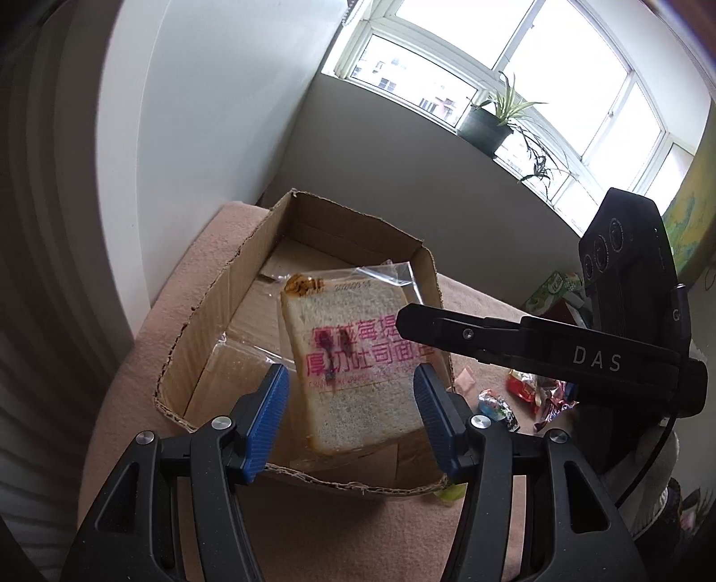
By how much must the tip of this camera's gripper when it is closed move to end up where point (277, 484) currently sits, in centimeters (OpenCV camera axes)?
(-4.8, 8.5, 1.2)

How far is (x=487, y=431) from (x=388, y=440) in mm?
65

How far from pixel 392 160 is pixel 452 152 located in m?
0.177

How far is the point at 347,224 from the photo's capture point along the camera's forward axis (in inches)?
11.95

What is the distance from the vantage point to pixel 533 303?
1.033 meters

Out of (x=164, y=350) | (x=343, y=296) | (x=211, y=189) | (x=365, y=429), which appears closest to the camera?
(x=365, y=429)

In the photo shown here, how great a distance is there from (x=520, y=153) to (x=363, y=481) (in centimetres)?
182.3

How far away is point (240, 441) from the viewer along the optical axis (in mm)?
68

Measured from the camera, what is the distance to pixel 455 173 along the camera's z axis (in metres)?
0.709

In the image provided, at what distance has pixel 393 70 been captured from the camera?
41.35 inches

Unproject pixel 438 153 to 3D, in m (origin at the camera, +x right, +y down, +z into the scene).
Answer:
(0.241, -0.402, 0.671)

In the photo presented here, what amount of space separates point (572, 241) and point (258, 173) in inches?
44.48

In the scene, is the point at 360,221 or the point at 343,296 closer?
the point at 343,296

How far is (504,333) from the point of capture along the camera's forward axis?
9.6 centimetres

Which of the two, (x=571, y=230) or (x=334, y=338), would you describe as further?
(x=571, y=230)

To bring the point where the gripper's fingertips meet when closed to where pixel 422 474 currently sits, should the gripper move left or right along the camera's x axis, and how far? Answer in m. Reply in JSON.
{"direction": "right", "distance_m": 0.046}

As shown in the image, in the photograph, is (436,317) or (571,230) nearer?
(436,317)

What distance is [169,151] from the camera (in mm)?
143

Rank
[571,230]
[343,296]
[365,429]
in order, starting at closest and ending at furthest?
[365,429] → [343,296] → [571,230]

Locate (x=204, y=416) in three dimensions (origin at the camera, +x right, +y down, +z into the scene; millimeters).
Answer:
(-97, 78, 150)

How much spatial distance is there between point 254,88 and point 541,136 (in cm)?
172.2

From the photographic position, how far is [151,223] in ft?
0.521

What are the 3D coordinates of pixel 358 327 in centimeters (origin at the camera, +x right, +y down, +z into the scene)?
(0.3, 1.6, 14.3)

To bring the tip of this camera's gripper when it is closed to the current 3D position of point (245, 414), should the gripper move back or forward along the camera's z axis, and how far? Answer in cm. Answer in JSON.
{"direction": "back", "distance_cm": 5.1}

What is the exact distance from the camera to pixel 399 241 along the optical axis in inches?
12.23

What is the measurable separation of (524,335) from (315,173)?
0.749 metres

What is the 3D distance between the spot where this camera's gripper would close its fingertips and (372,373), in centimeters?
1.1
